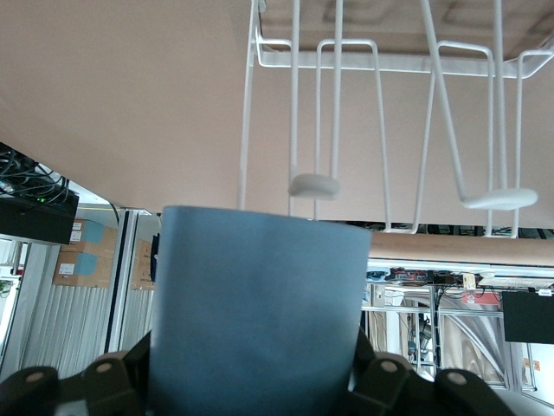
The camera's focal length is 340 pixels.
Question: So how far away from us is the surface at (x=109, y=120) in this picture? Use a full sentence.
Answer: The surface at (x=109, y=120) is at a depth of 42.0 cm.

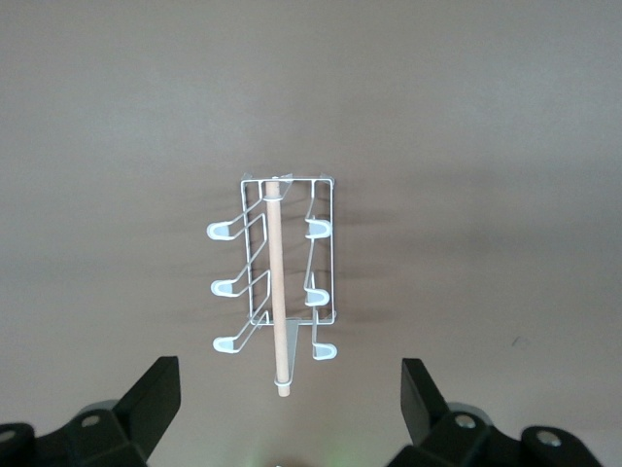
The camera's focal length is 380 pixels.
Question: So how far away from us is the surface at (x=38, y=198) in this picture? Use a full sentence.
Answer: The surface at (x=38, y=198) is at a depth of 57.0 cm.

